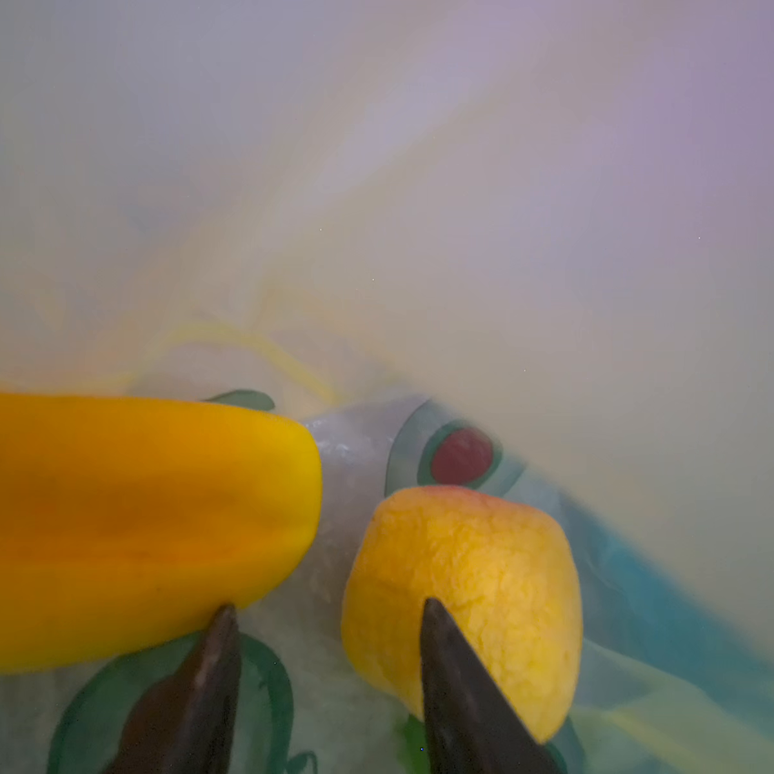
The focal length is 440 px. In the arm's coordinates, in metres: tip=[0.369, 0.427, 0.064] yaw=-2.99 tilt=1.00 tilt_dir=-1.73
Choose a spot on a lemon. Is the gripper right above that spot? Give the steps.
Lemon: pixel (461, 576)
Going straight down, the gripper lands at: (260, 620)
Offset right in the image ≈ 0.032 m
Offset up in the image ≈ 0.009 m
Image right, in the arm's axes = (cos(yaw), sin(yaw)) = (cos(-2.99), sin(-2.99)) = (-0.989, -0.151)
Image up, in the arm's axes = (-sin(yaw), cos(yaw)) = (0.151, -0.989)
Move = offset right × image right + offset up × image up = 0.032 × (-0.989, -0.151) + 0.009 × (0.151, -0.989) = (-0.030, -0.014) m
Target = tip + move = (0.369, 0.427) + (-0.030, -0.014) = (0.339, 0.413) m
Length of the move = √((-0.030)² + (-0.014)²) = 0.033 m
Lined up (within 0.02 m)? 0.033 ≥ 0.02, so no
